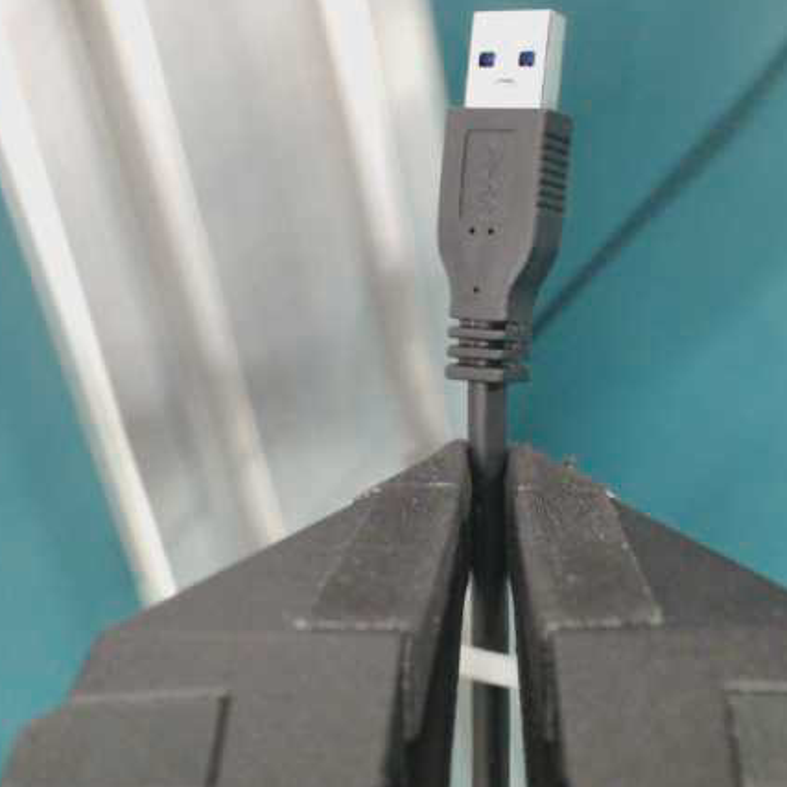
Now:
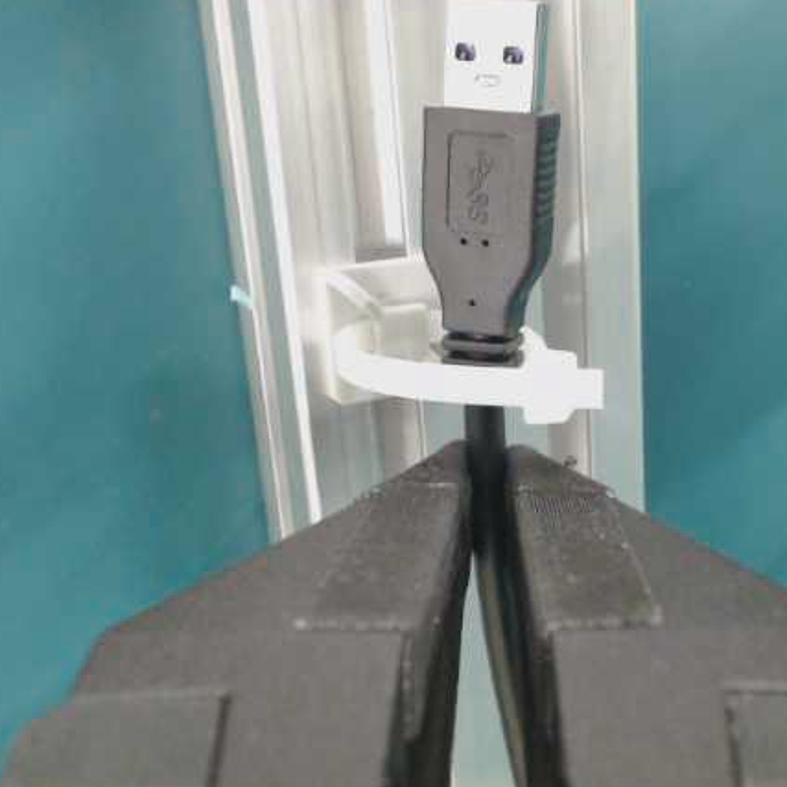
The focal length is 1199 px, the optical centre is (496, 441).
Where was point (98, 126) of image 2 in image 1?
out of view
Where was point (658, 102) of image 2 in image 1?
out of view
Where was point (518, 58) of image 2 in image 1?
moved
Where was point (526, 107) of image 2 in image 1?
moved
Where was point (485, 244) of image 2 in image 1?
moved
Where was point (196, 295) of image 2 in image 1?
out of view
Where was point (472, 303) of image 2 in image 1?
moved
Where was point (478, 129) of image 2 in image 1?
moved
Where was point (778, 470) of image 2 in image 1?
[627, 95]
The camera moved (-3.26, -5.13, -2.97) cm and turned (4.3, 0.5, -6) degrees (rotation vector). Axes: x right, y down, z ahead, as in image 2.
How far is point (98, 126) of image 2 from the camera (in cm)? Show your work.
Same point in image 1: out of view, so can't triangulate
Estimated depth ≈ 17.7 cm
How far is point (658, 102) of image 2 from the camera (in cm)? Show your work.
Same point in image 1: out of view, so can't triangulate
Estimated depth ≈ 21.9 cm
